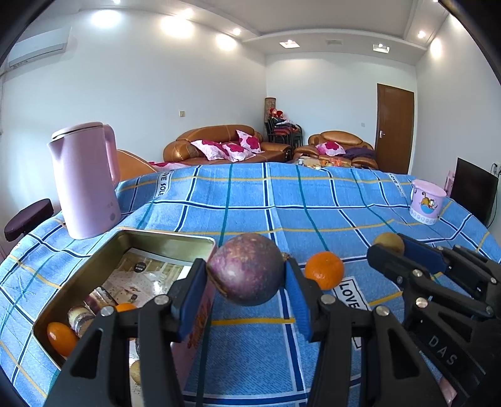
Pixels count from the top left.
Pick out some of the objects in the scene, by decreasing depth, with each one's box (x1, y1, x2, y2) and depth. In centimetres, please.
1. brown leather sofa: [294, 131, 378, 169]; 315.4 cm
2. pink floral pillow: [316, 141, 346, 157]; 298.5 cm
3. pink floral pillow: [236, 130, 262, 153]; 295.9 cm
4. pink floral pillow: [222, 143, 255, 162]; 246.6 cm
5. brown leather sofa: [163, 125, 292, 165]; 220.0 cm
6. pink floral pillow: [191, 140, 229, 161]; 214.9 cm
7. pink floral pillow: [148, 162, 190, 172]; 135.7 cm
8. orange fruit: [305, 251, 344, 291]; 18.3 cm
9. orange fruit: [115, 303, 137, 312]; 13.4 cm

